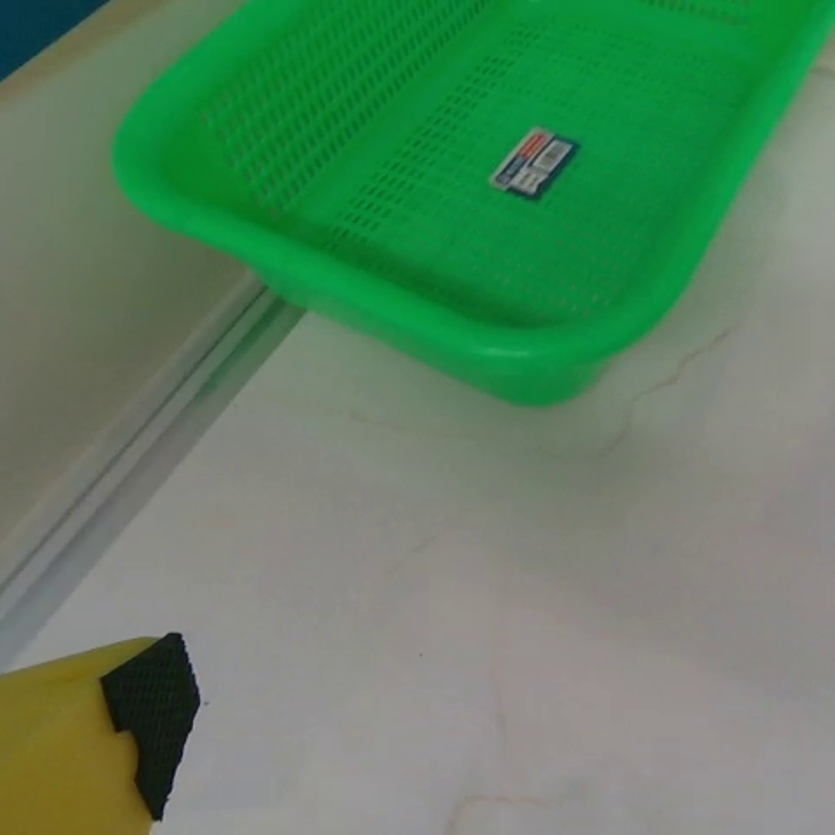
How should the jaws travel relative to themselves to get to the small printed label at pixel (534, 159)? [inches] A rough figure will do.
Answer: Right 0 in, up 1 in, forward 14 in
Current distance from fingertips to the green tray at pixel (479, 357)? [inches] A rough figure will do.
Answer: ~6 in
